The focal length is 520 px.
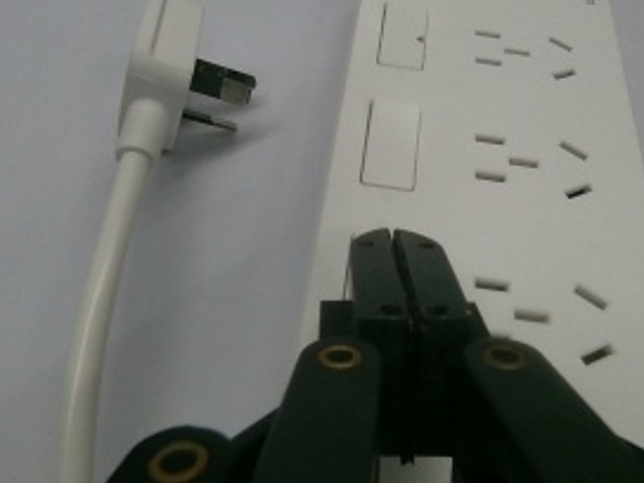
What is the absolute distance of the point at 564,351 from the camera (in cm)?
11.1

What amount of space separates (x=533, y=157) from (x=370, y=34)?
63mm

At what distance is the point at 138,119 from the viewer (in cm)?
13.7

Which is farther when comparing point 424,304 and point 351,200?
point 351,200

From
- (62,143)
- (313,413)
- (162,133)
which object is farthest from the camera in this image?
(62,143)

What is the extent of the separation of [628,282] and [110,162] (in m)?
0.149

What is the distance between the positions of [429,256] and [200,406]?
0.071 meters

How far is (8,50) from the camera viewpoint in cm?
18.3

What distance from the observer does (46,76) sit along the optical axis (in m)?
0.178

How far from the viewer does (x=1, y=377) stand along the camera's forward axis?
0.128 meters

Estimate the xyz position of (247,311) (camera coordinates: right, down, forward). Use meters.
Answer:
(-0.020, 0.019, 0.139)

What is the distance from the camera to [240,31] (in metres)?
0.193

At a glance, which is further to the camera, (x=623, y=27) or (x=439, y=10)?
(x=623, y=27)

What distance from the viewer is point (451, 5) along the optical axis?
16.7cm

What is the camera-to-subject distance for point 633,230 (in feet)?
0.417

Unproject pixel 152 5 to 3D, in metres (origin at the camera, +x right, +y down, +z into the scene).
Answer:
(-0.047, -0.066, 0.145)

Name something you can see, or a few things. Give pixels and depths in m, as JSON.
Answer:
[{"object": "white plug", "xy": [181, 74], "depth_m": 0.138}, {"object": "white power strip", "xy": [533, 176], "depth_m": 0.134}]

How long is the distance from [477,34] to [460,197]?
0.209ft
